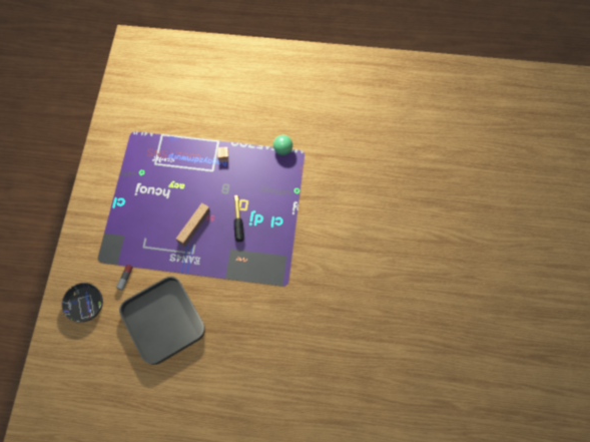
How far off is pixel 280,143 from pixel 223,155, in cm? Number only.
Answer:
12
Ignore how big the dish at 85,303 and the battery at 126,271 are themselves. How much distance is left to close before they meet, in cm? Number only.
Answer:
3
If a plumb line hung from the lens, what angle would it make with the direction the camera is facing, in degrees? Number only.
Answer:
22
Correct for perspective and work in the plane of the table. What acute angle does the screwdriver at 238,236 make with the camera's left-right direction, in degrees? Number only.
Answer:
84
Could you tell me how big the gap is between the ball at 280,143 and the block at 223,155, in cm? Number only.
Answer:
10
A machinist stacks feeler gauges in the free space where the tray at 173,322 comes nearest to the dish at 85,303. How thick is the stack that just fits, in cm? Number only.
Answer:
4
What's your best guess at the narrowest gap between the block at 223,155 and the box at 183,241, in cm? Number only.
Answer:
11
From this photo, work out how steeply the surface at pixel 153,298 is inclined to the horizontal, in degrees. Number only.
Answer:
0
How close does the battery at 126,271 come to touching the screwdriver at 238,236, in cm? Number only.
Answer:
21
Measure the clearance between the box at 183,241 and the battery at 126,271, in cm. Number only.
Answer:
10
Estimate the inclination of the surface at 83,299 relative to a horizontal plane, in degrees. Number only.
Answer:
0
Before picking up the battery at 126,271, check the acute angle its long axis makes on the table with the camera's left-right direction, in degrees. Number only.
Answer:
72
